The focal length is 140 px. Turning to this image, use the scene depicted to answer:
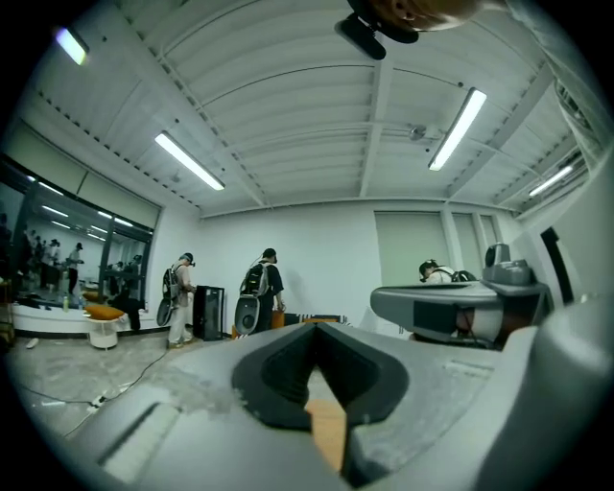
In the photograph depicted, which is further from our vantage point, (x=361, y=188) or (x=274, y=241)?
(x=274, y=241)

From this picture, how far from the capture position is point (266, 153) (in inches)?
67.37

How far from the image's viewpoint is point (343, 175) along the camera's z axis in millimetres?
2084

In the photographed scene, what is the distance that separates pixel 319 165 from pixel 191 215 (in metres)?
3.018

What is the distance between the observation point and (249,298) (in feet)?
5.001

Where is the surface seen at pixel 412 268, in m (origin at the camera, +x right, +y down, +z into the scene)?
(1.627, 0.330, 2.053)

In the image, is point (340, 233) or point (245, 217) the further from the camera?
point (245, 217)

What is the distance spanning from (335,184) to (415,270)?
6.386 ft

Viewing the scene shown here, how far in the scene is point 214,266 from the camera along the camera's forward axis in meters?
2.657

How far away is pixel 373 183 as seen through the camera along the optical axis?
82.41 inches

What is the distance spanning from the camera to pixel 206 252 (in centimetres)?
277.1

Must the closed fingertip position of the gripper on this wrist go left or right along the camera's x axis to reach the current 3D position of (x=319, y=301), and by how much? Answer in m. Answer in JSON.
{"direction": "right", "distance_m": 0.130}

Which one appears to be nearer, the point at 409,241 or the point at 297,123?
the point at 297,123

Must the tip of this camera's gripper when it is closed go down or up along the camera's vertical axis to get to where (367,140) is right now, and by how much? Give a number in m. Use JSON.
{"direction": "up", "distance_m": 1.290}

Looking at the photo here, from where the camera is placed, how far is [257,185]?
2327 millimetres

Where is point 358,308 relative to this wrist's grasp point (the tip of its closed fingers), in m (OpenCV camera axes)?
(0.708, 0.856, 1.943)

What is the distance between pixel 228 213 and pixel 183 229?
3.660ft

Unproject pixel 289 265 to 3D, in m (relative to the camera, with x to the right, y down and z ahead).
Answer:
(-0.367, 0.279, 2.399)

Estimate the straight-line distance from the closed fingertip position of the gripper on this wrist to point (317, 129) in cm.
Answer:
182.9

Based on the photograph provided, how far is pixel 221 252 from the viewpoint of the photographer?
2695 mm

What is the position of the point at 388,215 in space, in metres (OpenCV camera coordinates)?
(1.331, -0.579, 2.306)

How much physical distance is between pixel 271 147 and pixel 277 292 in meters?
1.869

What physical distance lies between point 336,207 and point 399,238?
1.200 metres

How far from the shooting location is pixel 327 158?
1.781 meters

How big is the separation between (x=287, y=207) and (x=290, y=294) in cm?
158.0
